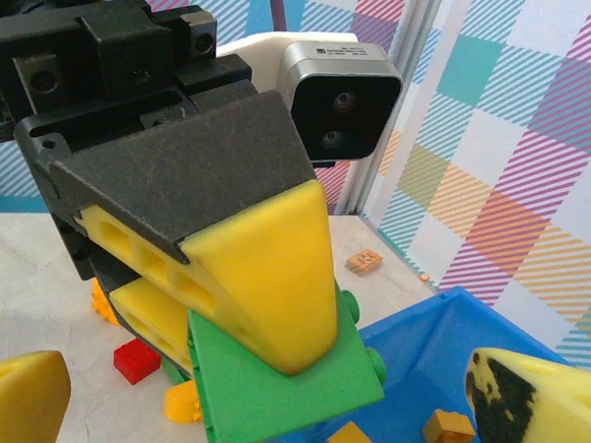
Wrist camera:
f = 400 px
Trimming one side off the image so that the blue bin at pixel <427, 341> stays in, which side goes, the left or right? Left
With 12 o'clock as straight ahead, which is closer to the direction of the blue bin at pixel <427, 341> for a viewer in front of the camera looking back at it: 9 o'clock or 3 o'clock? 9 o'clock
